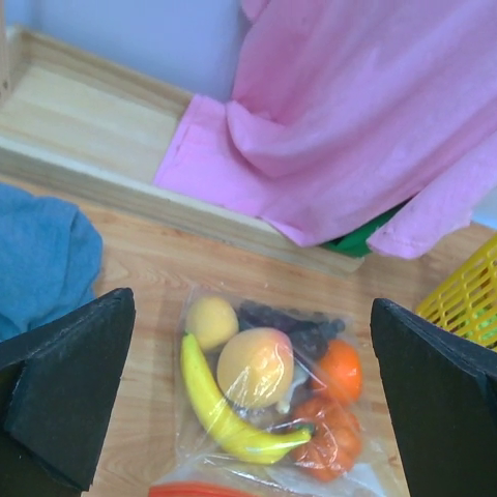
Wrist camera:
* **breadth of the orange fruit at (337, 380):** 2 inches
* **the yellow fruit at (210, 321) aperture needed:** 2 inches
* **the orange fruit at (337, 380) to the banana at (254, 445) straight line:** 4 inches
